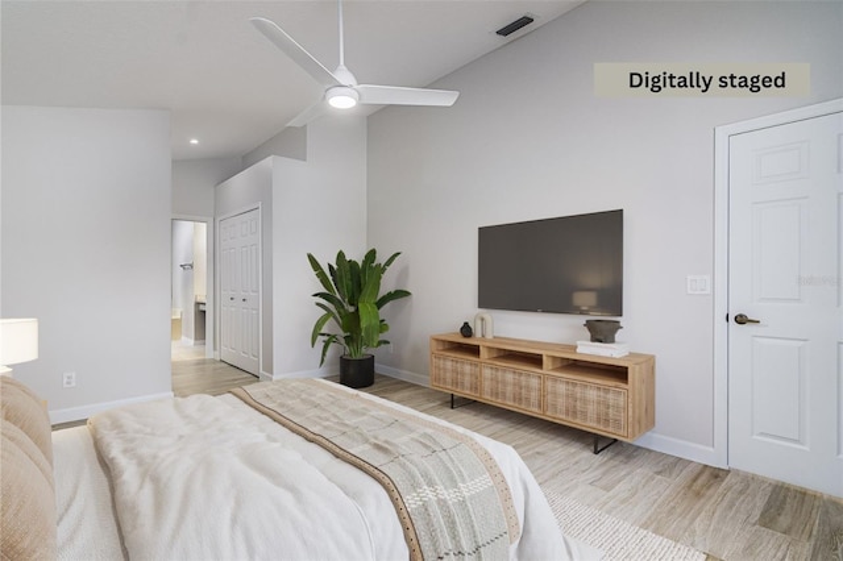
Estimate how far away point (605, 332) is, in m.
2.818
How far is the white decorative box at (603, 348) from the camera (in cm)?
277.9
